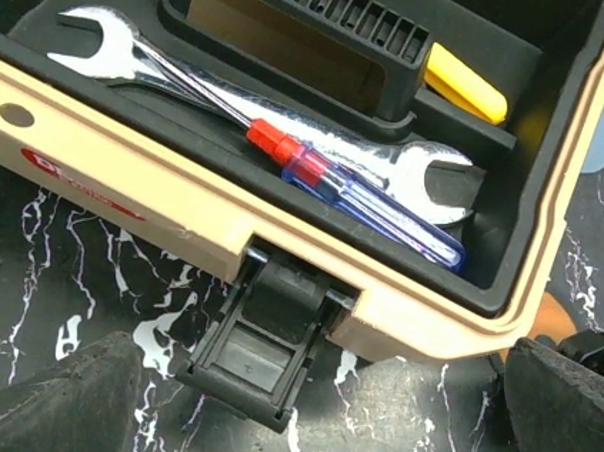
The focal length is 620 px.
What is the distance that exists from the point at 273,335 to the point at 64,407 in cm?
17.0

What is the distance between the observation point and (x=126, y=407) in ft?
0.46

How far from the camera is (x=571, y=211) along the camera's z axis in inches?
18.86

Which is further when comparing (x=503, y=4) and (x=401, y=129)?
(x=503, y=4)

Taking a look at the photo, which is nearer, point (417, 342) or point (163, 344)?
point (417, 342)

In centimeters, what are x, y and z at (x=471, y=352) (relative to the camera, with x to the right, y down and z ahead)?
(6.8, 5.1, 24.2)

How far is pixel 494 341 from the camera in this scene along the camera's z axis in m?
0.24

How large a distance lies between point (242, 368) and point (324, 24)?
15.8cm

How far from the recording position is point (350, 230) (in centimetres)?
25.5

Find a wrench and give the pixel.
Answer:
[113, 52]

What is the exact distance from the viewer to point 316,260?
24.6cm

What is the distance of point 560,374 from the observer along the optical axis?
113mm

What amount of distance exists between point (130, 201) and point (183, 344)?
171 mm

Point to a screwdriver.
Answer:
[366,198]

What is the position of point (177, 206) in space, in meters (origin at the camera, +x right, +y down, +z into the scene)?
(-0.048, -0.007, 0.246)

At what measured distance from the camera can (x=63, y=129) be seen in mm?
250

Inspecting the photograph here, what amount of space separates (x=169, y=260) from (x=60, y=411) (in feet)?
1.03

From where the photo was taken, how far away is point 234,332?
26.8cm

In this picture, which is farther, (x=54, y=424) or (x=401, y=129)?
(x=401, y=129)
